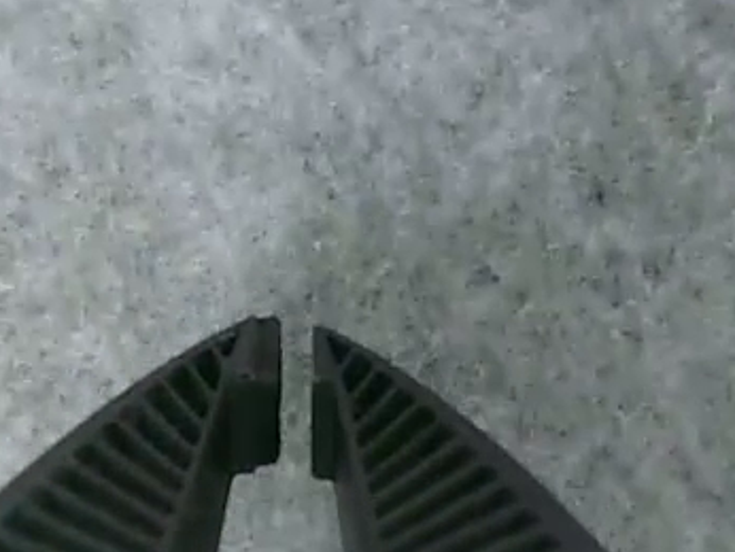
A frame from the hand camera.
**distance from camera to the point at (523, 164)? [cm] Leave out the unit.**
14.0

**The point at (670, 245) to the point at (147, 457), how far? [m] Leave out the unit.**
0.080

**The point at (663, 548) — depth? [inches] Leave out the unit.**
5.5

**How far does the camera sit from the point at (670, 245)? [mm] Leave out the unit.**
139

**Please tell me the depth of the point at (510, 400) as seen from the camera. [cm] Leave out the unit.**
13.9

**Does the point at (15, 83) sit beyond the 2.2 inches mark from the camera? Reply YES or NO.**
YES

